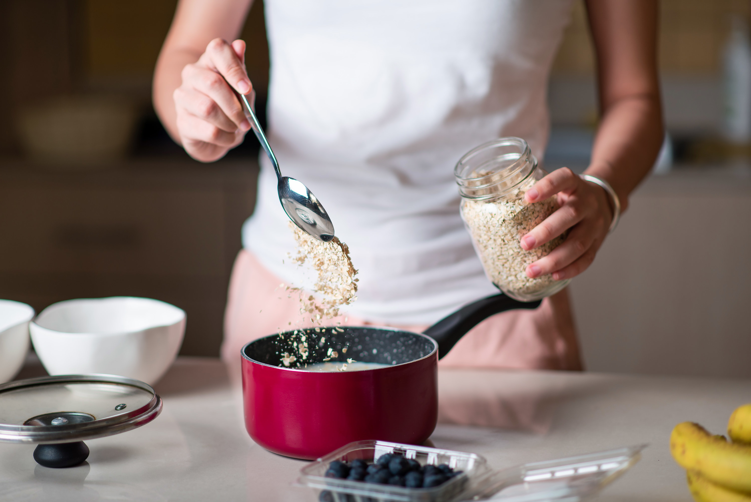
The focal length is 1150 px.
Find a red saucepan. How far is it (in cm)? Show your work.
Location: (351, 394)
Opposite edges: (245, 414), (538, 303)
Size in pixels = √((538 − 245)² + (414 − 303)²) = 313 px
Real size ≈ 25.1 cm
Distance from the camera = focal length × real size ÷ size in pixels = 1150 × 25.1 ÷ 313 = 92.2 cm
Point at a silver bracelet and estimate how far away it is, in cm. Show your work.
Location: (612, 198)
Opposite edges: (595, 176), (617, 225)
Size in pixels = √((617 − 595)² + (225 − 176)²) = 54 px
Real size ≈ 5.2 cm
Distance from the camera = focal length × real size ÷ size in pixels = 1150 × 5.2 ÷ 54 = 110.7 cm
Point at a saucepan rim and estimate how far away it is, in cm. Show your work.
Location: (342, 327)
Opposite edges: (241, 355), (436, 344)
Size in pixels = √((436 − 241)² + (355 − 344)²) = 195 px
Real size ≈ 16.4 cm
Distance from the camera = focal length × real size ÷ size in pixels = 1150 × 16.4 ÷ 195 = 96.7 cm
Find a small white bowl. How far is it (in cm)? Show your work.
Location: (110, 336)
Opposite edges: (31, 336), (182, 336)
Size in pixels = 182 − 31 = 151 px
Real size ≈ 13.9 cm
Distance from the camera = focal length × real size ÷ size in pixels = 1150 × 13.9 ÷ 151 = 105.9 cm
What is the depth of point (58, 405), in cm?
94.2
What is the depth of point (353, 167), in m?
1.246
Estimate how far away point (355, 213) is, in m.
1.244
